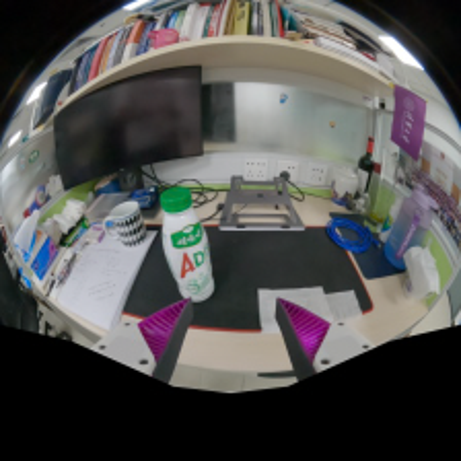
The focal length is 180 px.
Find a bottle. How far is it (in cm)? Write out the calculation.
Position in the image: (188, 243)
Endpoints: (163, 248), (206, 241)
Size in the image = √((206 - 163)² + (248 - 241)²) = 44 px
Real size ≈ 6.0 cm
Depth = focal length · real size / size in the image = 180 · 6.0 / 44 = 24.5 cm
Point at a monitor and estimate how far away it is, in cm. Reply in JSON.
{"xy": [128, 128], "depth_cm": 42.2}
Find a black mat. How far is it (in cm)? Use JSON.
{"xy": [268, 272], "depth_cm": 36.1}
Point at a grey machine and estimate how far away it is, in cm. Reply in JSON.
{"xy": [260, 198], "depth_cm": 53.5}
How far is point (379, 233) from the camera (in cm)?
42.5
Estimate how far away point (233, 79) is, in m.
0.434
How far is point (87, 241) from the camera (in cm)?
40.9
